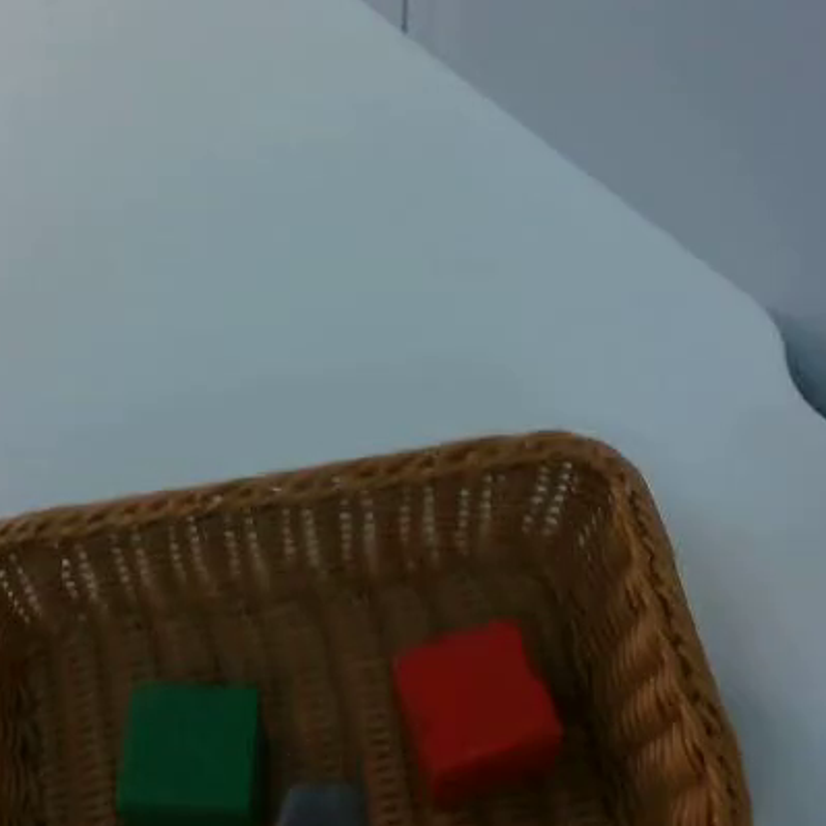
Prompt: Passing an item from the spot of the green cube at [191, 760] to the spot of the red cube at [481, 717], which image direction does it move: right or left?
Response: Right.

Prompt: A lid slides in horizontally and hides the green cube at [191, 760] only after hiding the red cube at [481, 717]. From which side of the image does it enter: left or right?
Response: Right.

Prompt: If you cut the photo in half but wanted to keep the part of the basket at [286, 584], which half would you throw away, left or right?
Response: Right.

